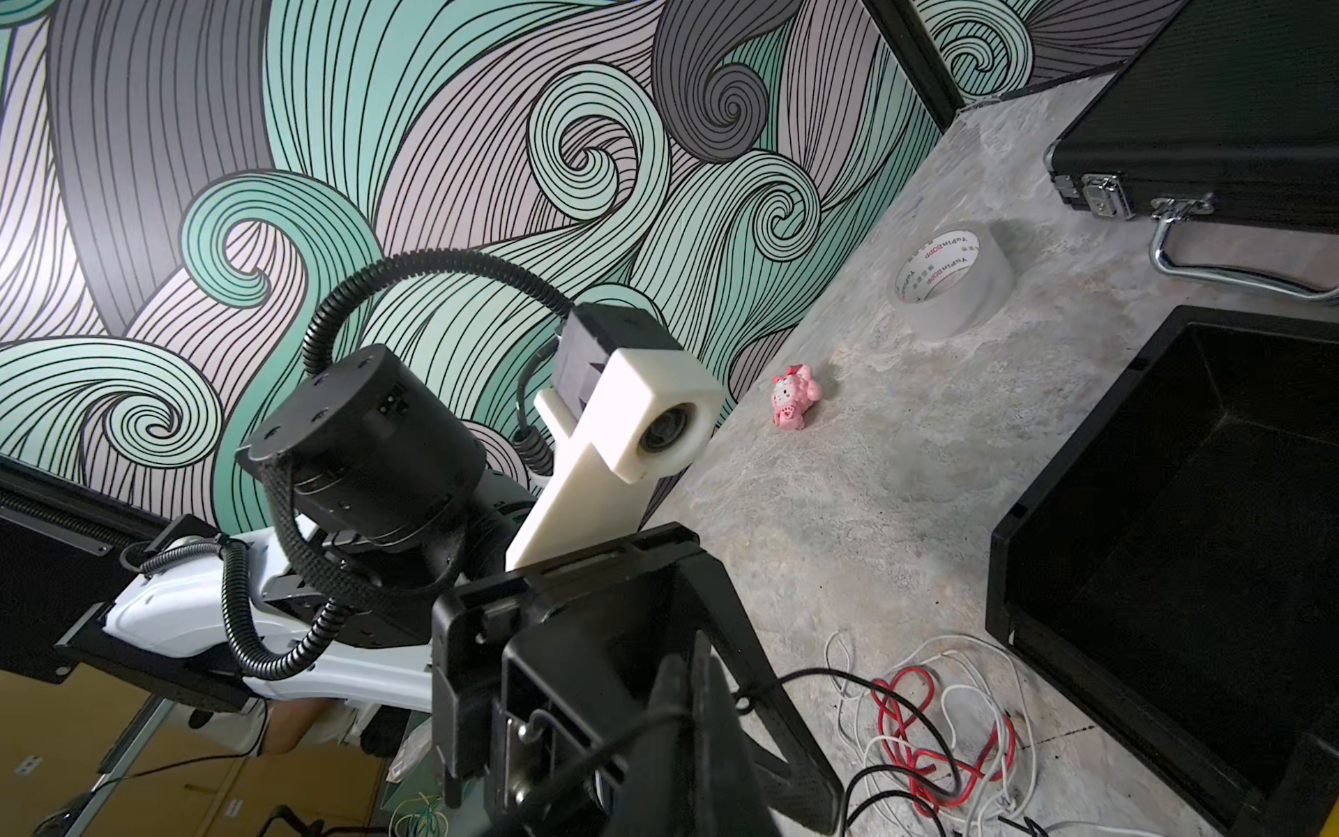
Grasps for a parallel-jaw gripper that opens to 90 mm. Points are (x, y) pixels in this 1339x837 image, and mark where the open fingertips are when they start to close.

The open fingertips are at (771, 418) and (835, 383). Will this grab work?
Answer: Yes

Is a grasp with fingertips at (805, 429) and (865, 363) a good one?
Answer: No

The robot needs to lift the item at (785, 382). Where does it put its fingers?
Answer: [[773, 435], [827, 371]]

